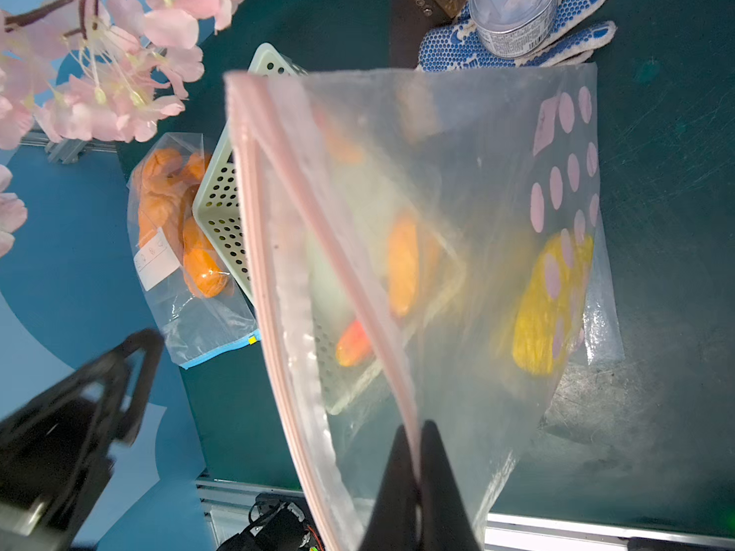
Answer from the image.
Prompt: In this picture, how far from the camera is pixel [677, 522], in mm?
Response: 301 millimetres

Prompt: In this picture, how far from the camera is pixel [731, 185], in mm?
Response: 233 millimetres

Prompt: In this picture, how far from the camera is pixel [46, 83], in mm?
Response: 208 millimetres

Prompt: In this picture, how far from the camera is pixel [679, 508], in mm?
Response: 298 millimetres

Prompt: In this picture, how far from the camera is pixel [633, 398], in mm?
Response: 303 millimetres

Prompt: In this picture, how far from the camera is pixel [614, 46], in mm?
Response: 259 millimetres

